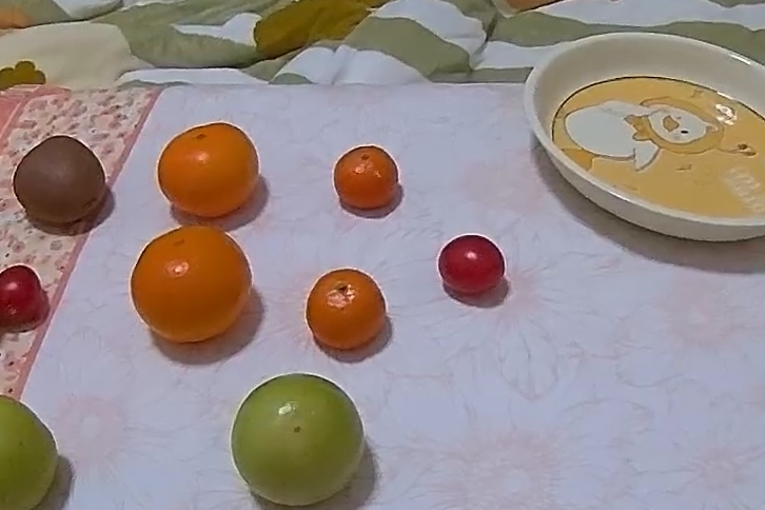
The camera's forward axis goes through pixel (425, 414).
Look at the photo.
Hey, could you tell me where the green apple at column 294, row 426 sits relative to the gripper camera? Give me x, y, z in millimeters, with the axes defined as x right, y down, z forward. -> (-58, 32, 294)
